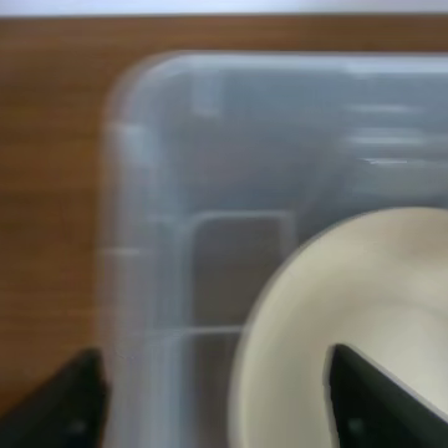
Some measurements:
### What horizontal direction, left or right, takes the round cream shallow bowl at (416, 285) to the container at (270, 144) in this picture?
Left

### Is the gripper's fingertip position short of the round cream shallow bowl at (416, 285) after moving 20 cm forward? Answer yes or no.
No

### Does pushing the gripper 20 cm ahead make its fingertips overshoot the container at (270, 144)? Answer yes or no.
Yes

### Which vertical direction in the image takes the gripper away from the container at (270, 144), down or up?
Down

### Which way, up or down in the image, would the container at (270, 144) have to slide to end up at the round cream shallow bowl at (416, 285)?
Down

